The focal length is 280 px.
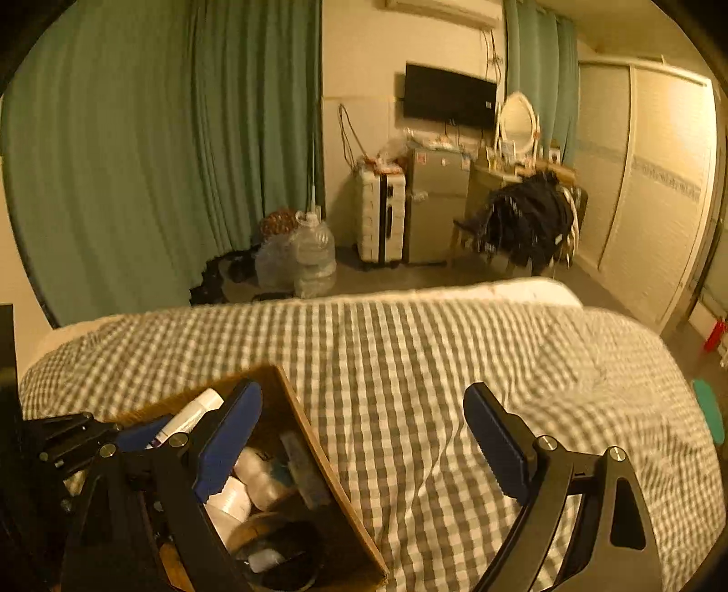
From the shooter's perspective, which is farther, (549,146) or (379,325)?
(549,146)

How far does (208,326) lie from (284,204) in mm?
1902

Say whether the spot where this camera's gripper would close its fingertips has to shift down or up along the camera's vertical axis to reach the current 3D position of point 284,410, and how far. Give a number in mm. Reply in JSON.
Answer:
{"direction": "down", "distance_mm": 61}

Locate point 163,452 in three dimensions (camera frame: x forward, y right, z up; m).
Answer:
(0.060, -0.061, -0.045)

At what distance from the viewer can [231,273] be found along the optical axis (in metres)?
1.791

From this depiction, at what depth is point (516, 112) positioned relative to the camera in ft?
5.165

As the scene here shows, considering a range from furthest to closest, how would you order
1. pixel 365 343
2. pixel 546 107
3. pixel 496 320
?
pixel 546 107, pixel 496 320, pixel 365 343

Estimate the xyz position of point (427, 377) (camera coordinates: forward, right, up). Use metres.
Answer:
(0.302, 0.072, -0.079)

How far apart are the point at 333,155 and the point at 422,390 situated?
189.0 cm

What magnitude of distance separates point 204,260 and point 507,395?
80.39 inches

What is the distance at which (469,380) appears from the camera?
30.4 centimetres

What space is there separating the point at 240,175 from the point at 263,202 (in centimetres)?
29.1

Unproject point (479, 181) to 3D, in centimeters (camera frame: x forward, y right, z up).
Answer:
(172.3, 81.8, 87.9)

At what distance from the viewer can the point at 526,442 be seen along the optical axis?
71mm

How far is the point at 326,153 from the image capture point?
5.756 feet

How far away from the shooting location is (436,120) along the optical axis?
1644 millimetres

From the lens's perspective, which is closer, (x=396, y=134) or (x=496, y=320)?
(x=496, y=320)

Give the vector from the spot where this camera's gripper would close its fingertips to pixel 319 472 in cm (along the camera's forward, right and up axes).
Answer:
(6.5, -3.7, -9.6)

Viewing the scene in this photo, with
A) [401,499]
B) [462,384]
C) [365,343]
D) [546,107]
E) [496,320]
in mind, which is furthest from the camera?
[546,107]

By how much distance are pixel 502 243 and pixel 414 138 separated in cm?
102.8

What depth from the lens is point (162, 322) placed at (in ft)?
1.191

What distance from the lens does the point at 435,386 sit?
292 mm

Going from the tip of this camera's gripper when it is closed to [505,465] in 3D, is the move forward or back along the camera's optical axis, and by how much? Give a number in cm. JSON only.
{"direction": "back", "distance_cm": 5.6}

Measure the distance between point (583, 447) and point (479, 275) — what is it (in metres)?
1.734

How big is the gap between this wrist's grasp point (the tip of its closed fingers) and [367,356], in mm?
203

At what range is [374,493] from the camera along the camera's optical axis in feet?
0.719
